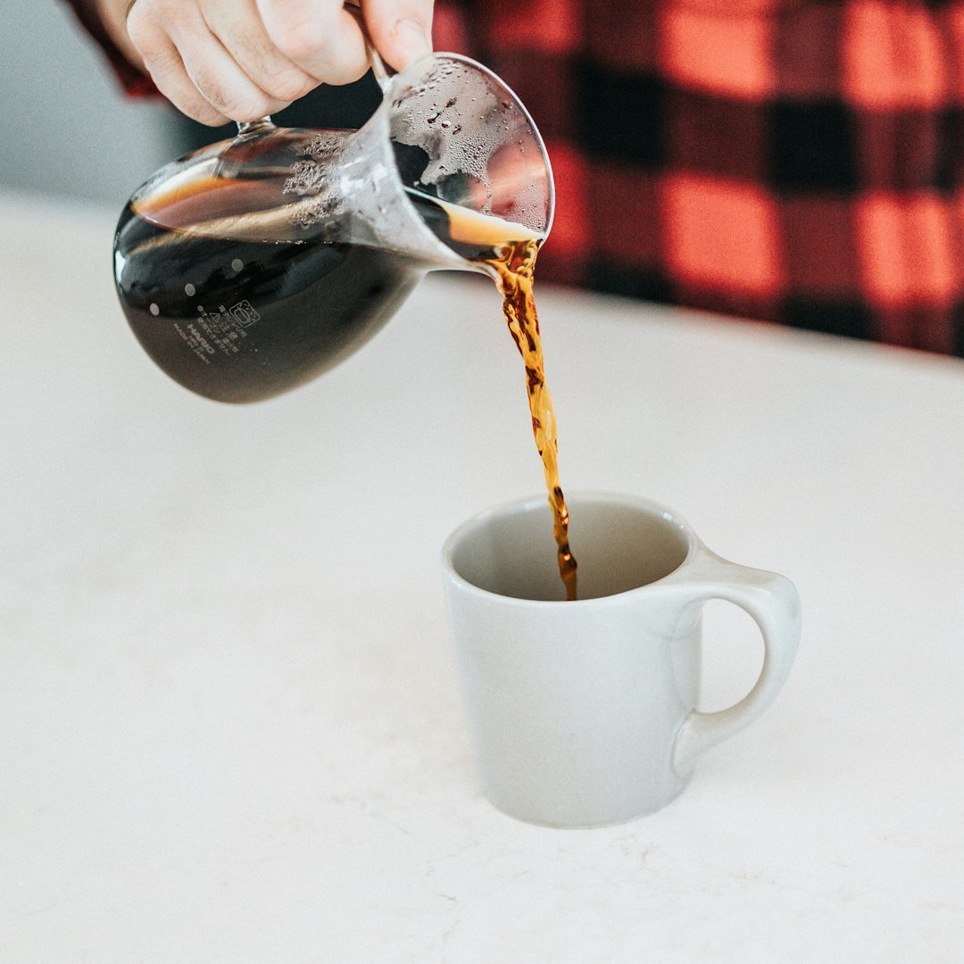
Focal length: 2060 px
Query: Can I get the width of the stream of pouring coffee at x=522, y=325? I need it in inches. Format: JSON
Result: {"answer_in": 0.3}
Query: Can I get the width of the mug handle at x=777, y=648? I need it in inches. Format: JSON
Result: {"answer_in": 1.4}
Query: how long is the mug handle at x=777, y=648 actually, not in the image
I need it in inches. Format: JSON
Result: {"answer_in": 2.7}
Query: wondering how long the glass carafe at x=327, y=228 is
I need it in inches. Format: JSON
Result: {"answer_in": 6.0}
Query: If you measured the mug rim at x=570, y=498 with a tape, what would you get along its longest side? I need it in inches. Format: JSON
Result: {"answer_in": 3.5}
